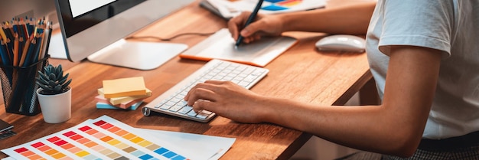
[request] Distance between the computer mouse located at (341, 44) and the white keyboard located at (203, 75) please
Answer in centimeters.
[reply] 31.2
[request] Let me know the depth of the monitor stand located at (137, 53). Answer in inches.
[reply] 82.3
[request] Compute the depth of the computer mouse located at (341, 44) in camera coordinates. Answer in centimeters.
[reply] 204.1
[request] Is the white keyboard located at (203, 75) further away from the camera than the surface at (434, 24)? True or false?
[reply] True.
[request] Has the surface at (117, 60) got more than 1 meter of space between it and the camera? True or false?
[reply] True.
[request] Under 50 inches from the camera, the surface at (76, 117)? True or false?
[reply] False.
